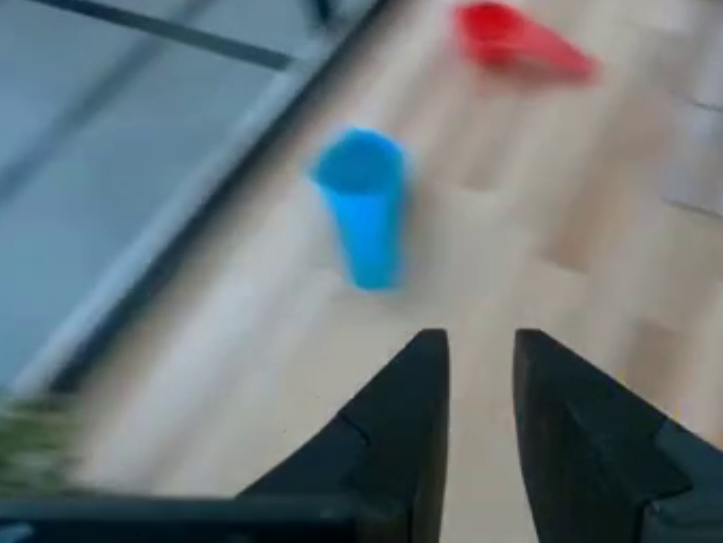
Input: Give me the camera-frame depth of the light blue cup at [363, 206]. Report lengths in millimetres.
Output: About 497 millimetres from the camera.
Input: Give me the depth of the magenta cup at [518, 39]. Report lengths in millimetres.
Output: About 588 millimetres from the camera.
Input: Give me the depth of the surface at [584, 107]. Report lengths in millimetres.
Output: About 568 millimetres from the camera.
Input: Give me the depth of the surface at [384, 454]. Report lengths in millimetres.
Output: About 67 millimetres from the camera.
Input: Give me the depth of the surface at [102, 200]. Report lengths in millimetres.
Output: About 1829 millimetres from the camera.
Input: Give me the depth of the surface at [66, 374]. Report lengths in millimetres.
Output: About 492 millimetres from the camera.
